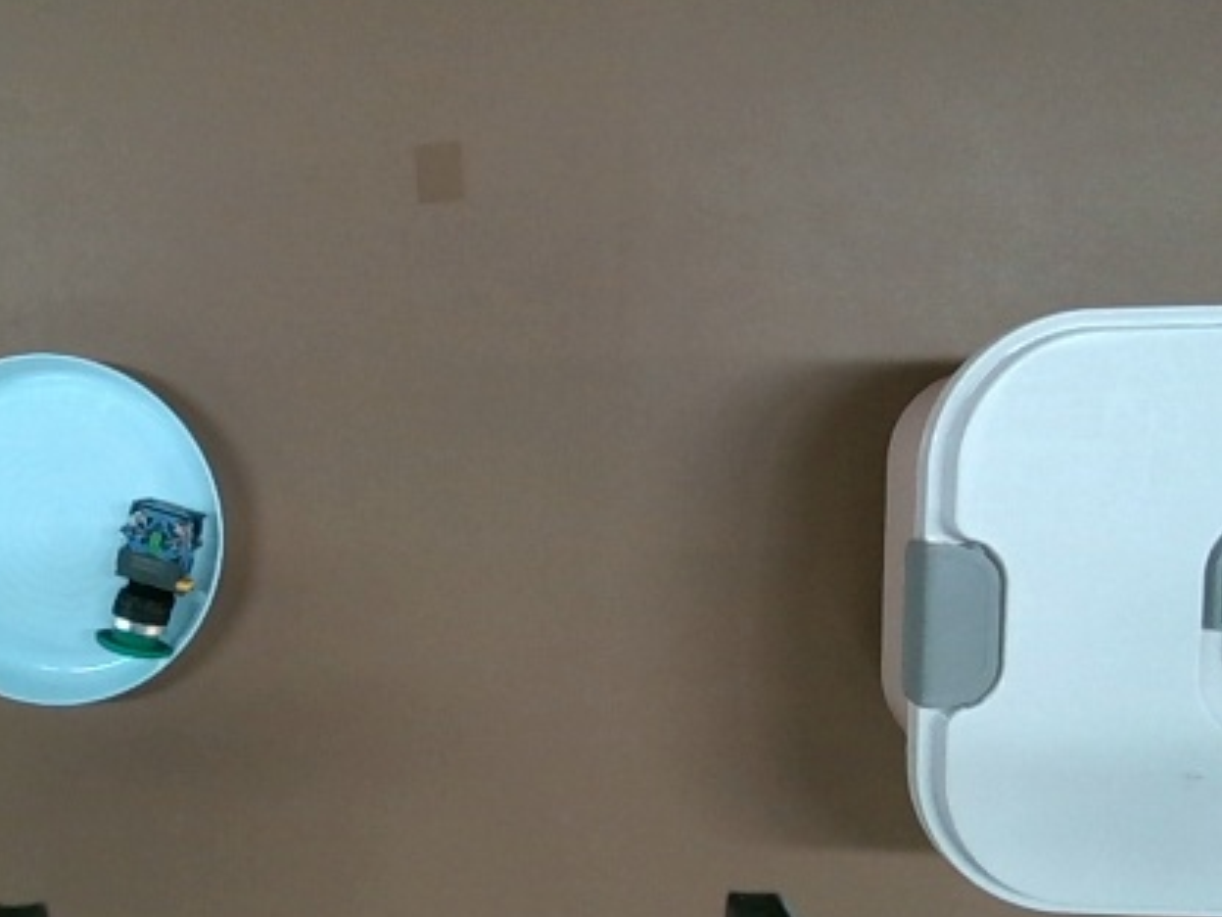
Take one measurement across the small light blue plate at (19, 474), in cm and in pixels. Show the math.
Real span ~ 18.3 cm
Opposite edges: (49, 357), (49, 703)
Span in pixels = 703 - 357 = 346 px
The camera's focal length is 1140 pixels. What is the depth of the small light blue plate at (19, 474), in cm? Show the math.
Depth = focal length * real span / span in pixels = 1140 * 18.3 / 346 = 60.3 cm
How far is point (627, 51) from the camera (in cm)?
56.8
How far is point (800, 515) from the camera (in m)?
0.587
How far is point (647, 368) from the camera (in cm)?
58.4
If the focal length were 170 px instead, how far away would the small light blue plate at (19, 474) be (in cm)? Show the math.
Depth = focal length * real span / span in pixels = 170 * 18.3 / 346 = 9.0 cm
